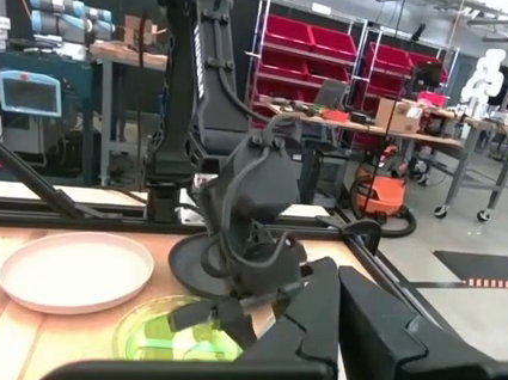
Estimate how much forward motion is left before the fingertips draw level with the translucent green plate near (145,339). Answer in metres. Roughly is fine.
0.27 m
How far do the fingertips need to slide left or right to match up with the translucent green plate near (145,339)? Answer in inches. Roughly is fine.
left 7 in
